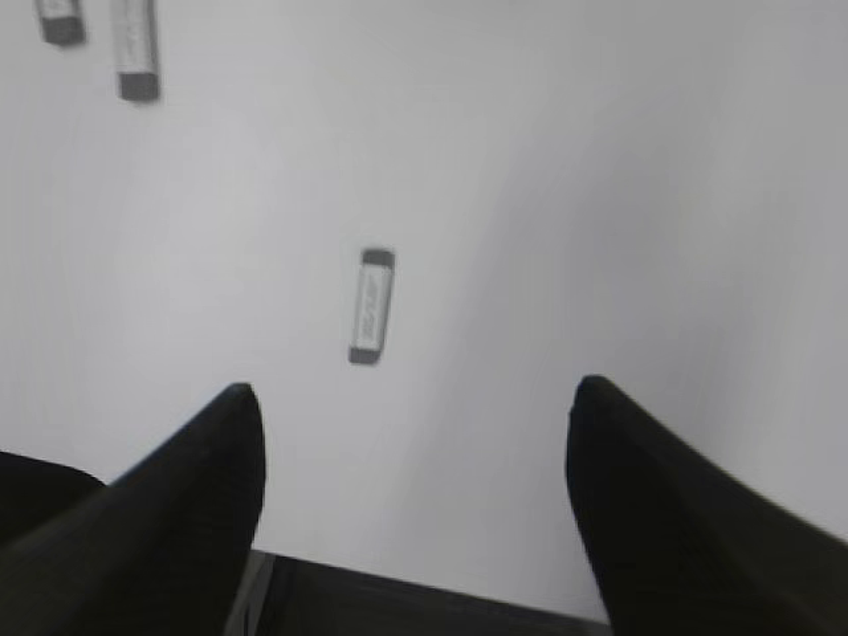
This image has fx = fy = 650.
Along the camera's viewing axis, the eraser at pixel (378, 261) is 33 cm out.
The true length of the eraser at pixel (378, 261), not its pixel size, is 6 cm.
